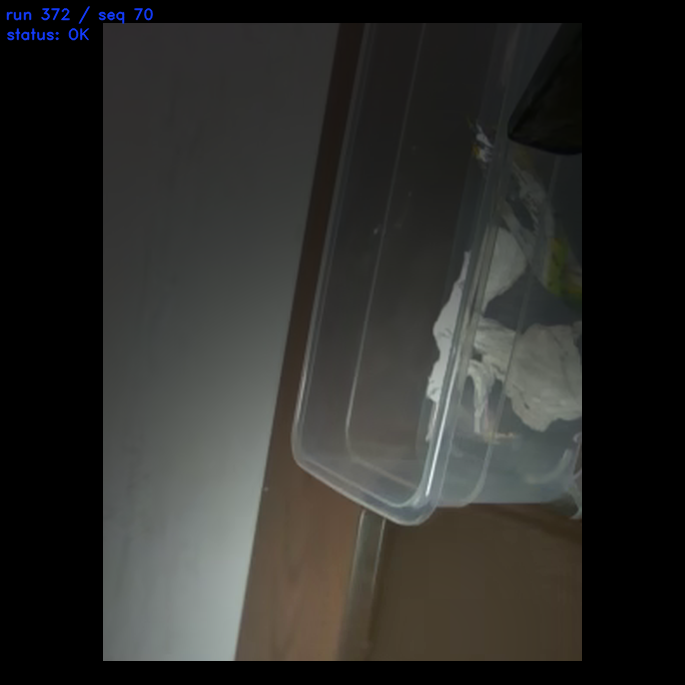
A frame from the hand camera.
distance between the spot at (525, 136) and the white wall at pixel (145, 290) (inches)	20
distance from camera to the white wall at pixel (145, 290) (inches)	22
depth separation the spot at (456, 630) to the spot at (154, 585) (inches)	10
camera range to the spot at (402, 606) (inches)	14
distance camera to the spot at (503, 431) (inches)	10
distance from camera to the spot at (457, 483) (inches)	9
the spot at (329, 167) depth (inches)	24
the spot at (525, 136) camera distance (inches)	4
